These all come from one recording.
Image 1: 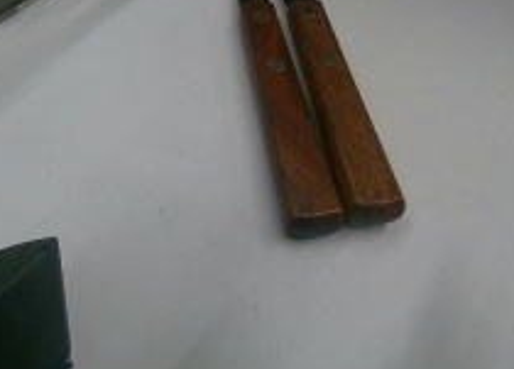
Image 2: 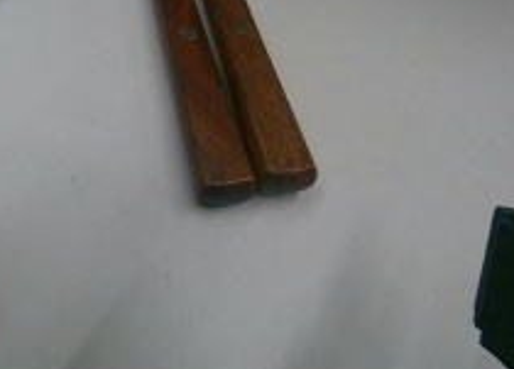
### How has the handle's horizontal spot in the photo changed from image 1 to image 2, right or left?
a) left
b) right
a

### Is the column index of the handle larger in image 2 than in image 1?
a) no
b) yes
a

